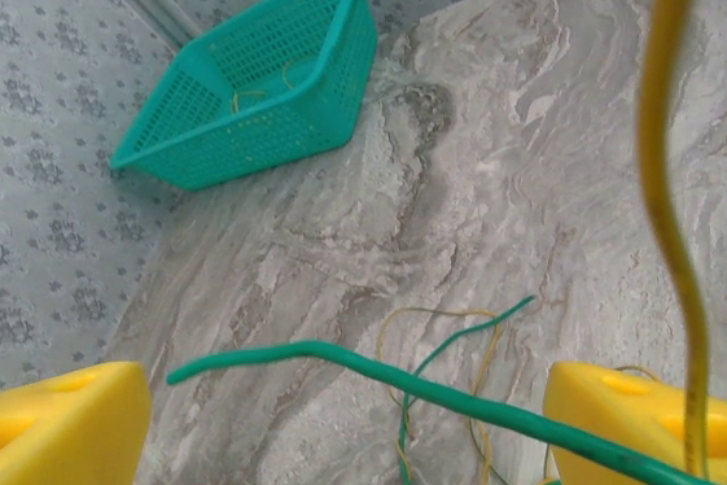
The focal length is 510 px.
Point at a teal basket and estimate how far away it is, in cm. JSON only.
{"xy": [261, 105], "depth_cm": 49.6}
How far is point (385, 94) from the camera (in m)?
0.581
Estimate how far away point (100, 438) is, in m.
0.078
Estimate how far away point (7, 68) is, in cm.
59.4
